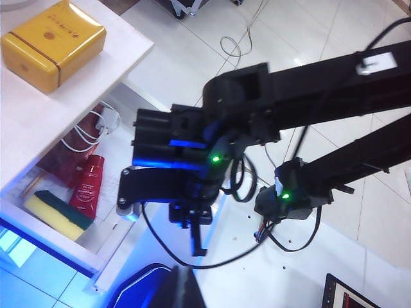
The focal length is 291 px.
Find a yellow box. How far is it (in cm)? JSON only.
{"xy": [52, 43], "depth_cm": 42.7}
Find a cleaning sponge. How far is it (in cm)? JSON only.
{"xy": [60, 209], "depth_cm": 49.1}
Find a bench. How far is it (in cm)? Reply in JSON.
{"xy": [39, 109], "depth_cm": 44.0}
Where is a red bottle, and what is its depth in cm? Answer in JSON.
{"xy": [88, 186], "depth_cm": 56.5}
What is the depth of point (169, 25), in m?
1.705
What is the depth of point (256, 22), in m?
2.128
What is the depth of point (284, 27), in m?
2.266
